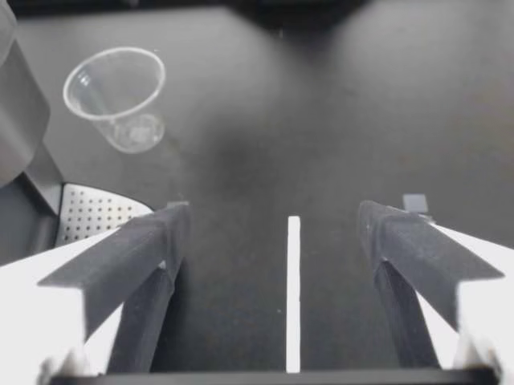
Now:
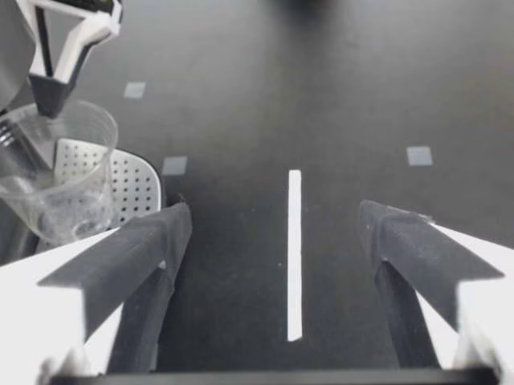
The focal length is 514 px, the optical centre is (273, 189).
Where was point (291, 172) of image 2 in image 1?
[290, 218]
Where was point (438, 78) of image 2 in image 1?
[432, 125]
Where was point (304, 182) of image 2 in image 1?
[303, 229]
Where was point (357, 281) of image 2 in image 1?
[355, 328]
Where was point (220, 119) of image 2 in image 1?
[221, 165]
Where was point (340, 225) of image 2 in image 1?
[338, 271]
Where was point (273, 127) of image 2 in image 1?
[273, 173]
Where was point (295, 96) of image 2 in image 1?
[294, 143]
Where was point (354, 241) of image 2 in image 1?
[351, 288]
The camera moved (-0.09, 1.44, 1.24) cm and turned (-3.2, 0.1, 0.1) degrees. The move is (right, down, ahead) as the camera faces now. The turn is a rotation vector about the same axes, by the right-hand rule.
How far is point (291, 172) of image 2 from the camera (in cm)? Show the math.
Same point in image 1: (290, 218)
Lens distortion: small
With the camera's turn undone = (290, 218) rotated by (3.2, -0.1, -0.1) degrees = (289, 189)
Disparity in y = 189 - 172 = 17 px
Pixels from centre = 189 - 189 = 0 px
Depth = (focal length * move down - pixels from centre * move ahead) / disparity = (514 * 1.44 - 0 * 1.24) / 17 = (740.16 - 0) / 17 = 740.16 / 17 = 43.5 cm
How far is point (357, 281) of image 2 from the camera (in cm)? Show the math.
Same point in image 1: (355, 328)
Lens distortion: small
With the camera's turn undone = (355, 328) rotated by (3.2, -0.1, -0.1) degrees = (353, 297)
Disparity in y = 297 - 281 = 16 px
Pixels from centre = 297 - 189 = 108 px
Depth = (focal length * move down - pixels from centre * move ahead) / disparity = (514 * 1.44 - 108 * 1.24) / 16 = (740.16 - 133.92) / 16 = 606.24 / 16 = 37.9 cm
